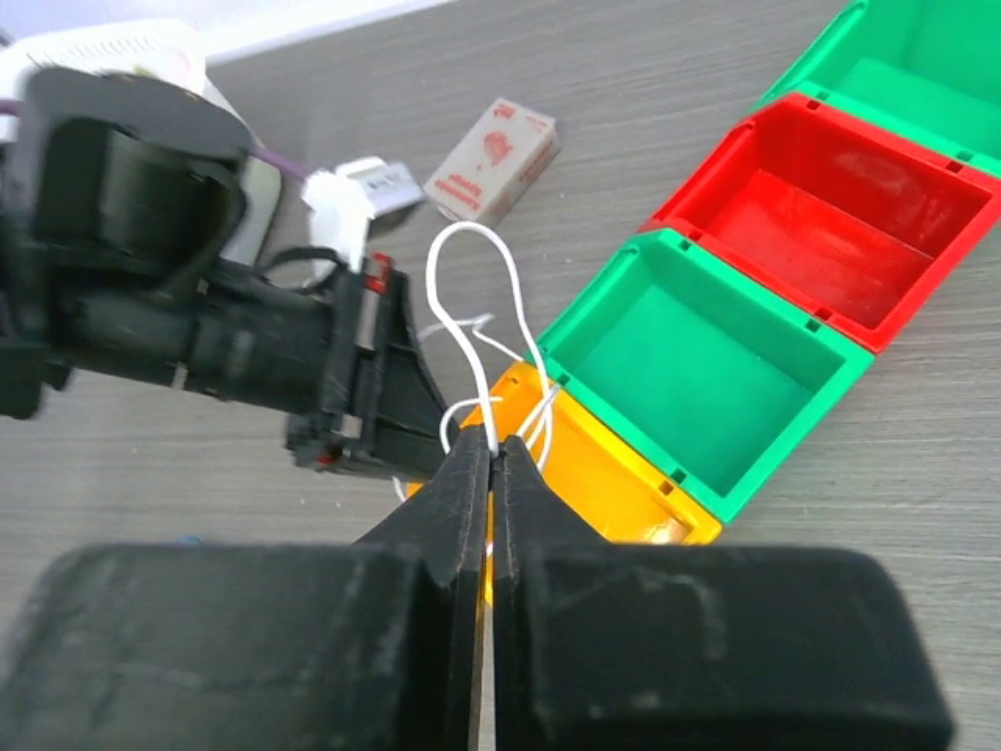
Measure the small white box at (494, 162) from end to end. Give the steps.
Real size ≈ 11.5 cm
Endpoints: (449, 217), (537, 113)
Size in the image = sqrt((537 - 449)^2 + (217 - 113)^2) = 136 px
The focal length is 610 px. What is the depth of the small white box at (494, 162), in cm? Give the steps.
Depth = focal length * real size / size in the image = 610 * 11.5 / 136 = 51.6 cm
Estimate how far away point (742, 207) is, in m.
0.453
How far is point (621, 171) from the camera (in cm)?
50.2
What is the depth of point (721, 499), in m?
0.319
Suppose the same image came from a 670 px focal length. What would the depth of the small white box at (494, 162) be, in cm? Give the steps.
Depth = focal length * real size / size in the image = 670 * 11.5 / 136 = 56.7 cm
